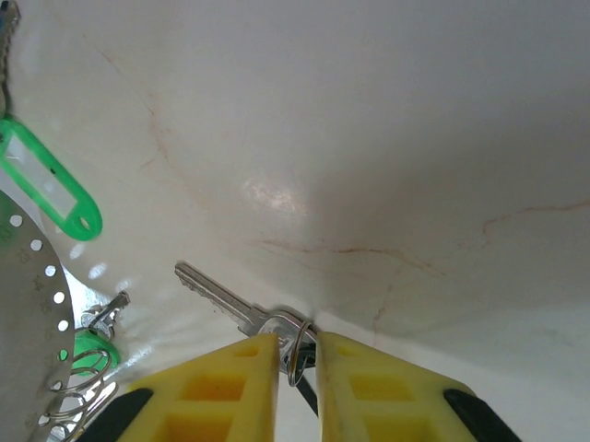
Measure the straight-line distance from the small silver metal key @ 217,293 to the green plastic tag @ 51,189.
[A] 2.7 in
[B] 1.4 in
[A] 2.7 in

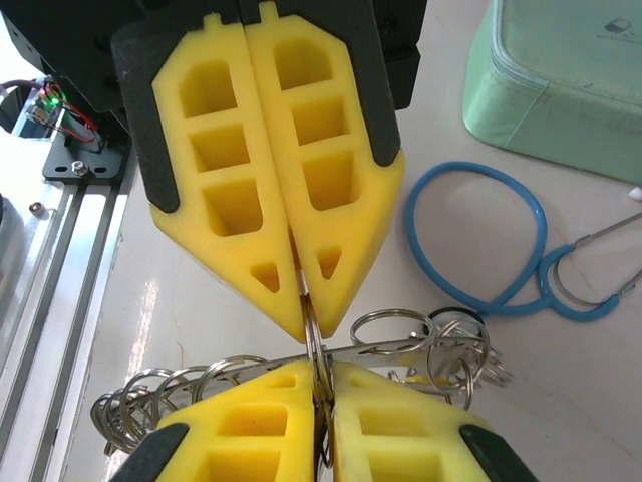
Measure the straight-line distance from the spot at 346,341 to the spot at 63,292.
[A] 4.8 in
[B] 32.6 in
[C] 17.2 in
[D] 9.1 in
[D] 9.1 in

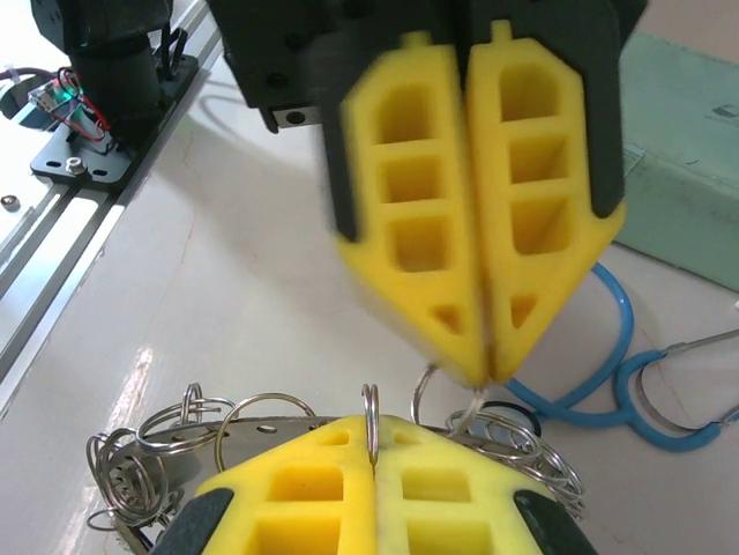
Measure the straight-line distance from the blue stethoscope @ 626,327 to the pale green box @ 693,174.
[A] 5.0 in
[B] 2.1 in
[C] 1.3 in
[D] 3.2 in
[A] 5.0 in

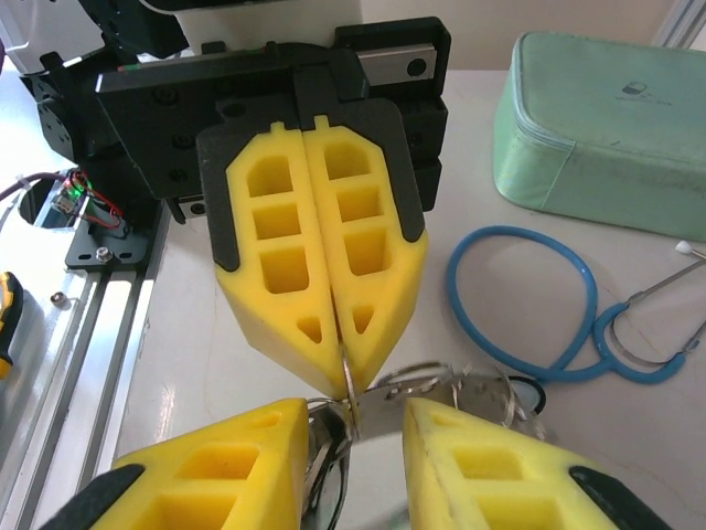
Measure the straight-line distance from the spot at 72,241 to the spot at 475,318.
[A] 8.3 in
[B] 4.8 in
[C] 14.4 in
[C] 14.4 in

